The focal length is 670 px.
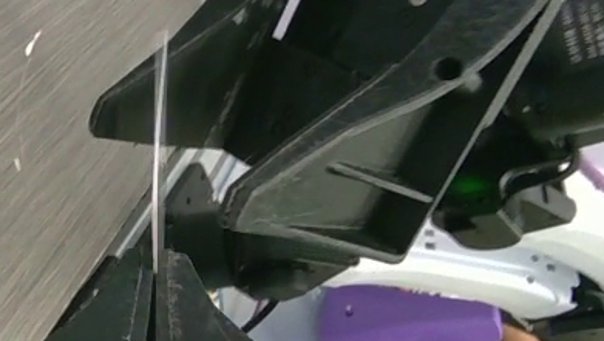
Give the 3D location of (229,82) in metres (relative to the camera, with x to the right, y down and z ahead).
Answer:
(-0.027, -0.033, 0.248)

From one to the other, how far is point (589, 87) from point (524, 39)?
84 millimetres

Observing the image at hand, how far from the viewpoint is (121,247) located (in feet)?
1.604

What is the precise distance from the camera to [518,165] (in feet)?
1.156

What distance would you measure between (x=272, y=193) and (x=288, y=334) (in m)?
0.595

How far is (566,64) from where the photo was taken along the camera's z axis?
0.296m

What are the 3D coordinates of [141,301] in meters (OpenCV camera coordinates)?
(-0.026, 0.021, 0.105)

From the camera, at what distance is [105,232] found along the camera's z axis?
1.557ft

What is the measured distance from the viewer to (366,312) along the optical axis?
84.0cm

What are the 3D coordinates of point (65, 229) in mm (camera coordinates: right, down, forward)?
(-160, 40, 432)

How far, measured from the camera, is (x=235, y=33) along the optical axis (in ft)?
0.776

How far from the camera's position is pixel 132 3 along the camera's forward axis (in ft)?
1.859

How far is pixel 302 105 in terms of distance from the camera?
0.251 m

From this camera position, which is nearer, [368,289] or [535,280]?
[535,280]

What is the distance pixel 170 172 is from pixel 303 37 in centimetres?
33.8

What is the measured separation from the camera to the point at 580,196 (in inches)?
16.66

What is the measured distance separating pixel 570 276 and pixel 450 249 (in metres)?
0.097

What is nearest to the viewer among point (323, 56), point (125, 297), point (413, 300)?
point (125, 297)

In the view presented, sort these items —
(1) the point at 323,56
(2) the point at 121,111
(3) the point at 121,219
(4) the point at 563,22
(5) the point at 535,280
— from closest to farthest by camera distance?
(2) the point at 121,111, (1) the point at 323,56, (4) the point at 563,22, (3) the point at 121,219, (5) the point at 535,280

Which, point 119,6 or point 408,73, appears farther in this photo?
point 119,6

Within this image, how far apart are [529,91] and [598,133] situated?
1.72 inches

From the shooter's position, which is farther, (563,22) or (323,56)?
(563,22)

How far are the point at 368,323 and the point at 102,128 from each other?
2.197 ft
